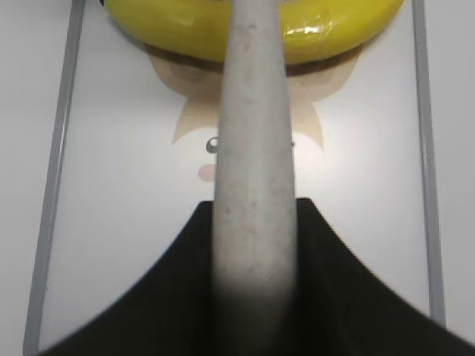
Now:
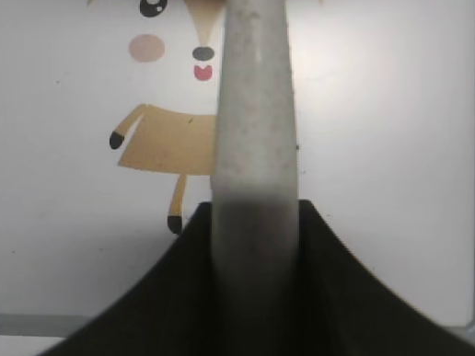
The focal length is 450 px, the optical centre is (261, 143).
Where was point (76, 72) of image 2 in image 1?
[162, 187]
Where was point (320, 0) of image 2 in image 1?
[322, 148]
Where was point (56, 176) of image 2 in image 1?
[145, 258]
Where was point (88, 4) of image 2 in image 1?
[172, 143]
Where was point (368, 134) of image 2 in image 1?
[355, 232]
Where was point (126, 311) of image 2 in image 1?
on the gripper
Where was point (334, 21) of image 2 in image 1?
[331, 158]
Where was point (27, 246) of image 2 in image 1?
hidden
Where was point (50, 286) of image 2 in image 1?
hidden
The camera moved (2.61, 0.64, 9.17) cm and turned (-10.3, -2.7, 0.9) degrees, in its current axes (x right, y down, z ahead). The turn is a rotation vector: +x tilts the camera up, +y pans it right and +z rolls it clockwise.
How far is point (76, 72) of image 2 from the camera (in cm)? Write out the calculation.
Match in image 1: (162, 187)
Lens distortion: small
With the camera's turn undone = (162, 187) rotated by (10.3, 2.7, -0.9) degrees = (184, 107)
Parallax in x = 184 - 76 = 108 px
Pixels from centre = 184 - 261 = -77 px
Depth = (focal length * move right - pixels from centre * move ahead) / parallax = (450 * 2.61 - (-77) * 9.17) / 108 = (1174.5 - (-706.09)) / 108 = 1880.59 / 108 = 17.4 cm
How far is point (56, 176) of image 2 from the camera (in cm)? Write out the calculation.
Match in image 1: (145, 258)
Lens distortion: small
With the camera's turn undone = (145, 258) rotated by (10.3, 2.7, -0.9) degrees = (172, 176)
Parallax in x = 172 - 56 = 116 px
Pixels from centre = 172 - 261 = -89 px
Depth = (focal length * move right - pixels from centre * move ahead) / parallax = (450 * 2.61 - (-89) * 9.17) / 116 = (1174.5 - (-816.13)) / 116 = 1990.63 / 116 = 17.2 cm
